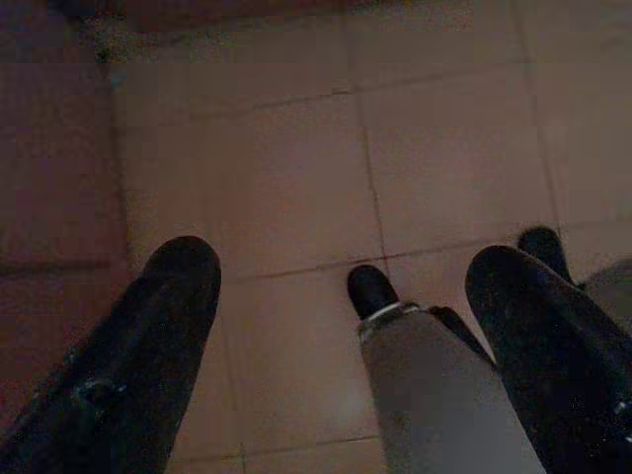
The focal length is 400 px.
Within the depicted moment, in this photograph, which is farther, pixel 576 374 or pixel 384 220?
pixel 384 220

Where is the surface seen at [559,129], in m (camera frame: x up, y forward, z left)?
(0.179, 0.650, -0.397)

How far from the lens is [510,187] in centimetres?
65.3

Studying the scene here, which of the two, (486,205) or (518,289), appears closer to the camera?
(518,289)

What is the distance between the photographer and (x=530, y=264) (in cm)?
8.8

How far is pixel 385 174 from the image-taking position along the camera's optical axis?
26.28 inches

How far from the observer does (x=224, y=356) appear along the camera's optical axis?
671mm

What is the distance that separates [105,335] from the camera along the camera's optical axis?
63 mm

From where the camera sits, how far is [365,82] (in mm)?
674

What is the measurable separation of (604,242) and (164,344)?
2.494ft

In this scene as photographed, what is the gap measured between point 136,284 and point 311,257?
594mm

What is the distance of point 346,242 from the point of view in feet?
2.19

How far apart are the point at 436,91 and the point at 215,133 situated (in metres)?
0.38

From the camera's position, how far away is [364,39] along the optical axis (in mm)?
677

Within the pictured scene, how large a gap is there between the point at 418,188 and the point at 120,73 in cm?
56.5

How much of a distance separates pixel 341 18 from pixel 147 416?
0.73 m

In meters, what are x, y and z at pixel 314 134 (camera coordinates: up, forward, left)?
(0.176, 0.677, 0.008)

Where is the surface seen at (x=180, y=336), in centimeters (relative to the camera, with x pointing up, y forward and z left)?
(-1.8, 7.4, 2.6)

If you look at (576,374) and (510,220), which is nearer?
(576,374)

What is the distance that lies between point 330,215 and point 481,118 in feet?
0.98

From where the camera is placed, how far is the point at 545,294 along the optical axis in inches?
2.99
